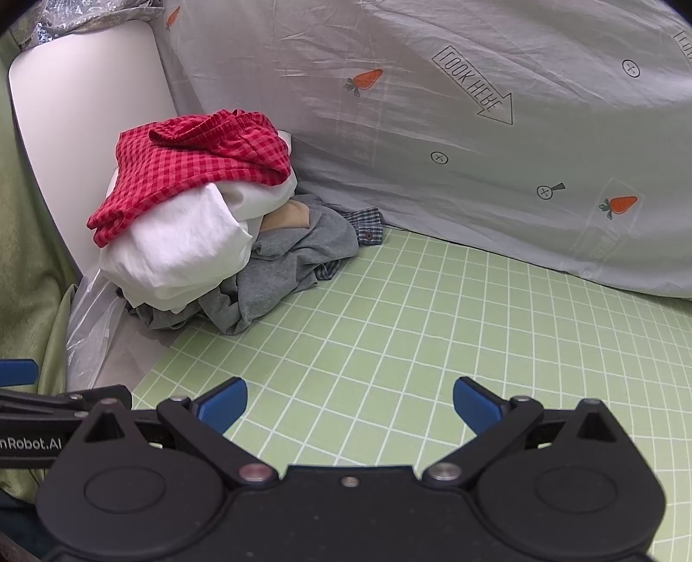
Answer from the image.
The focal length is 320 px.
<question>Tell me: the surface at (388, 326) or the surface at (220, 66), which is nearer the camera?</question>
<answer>The surface at (388, 326).</answer>
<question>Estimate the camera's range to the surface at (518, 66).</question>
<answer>About 30.6 centimetres.</answer>
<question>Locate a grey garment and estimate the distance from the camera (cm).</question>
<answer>(294, 264), 45.4 centimetres</answer>
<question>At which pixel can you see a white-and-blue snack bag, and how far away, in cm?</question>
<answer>Not visible.</answer>
